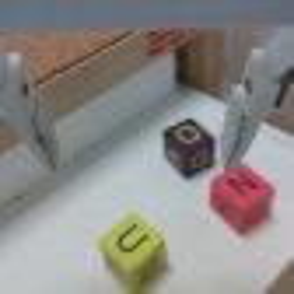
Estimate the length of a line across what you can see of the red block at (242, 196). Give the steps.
Actual span ≈ 4.0 cm
Endpoints: (223, 216), (260, 179)
Span in pixels = √((260 − 223)² + (216 − 179)²) = 52 px
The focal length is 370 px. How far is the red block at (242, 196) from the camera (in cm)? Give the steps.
Distance from the camera = focal length × actual span / span in pixels = 370 × 4.0 / 52 = 28.5 cm
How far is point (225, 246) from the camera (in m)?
0.28
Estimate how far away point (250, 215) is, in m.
0.28
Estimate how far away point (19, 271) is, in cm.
28.1
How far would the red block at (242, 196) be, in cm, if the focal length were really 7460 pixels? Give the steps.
Distance from the camera = focal length × actual span / span in pixels = 7460 × 4.0 / 52 = 573.8 cm
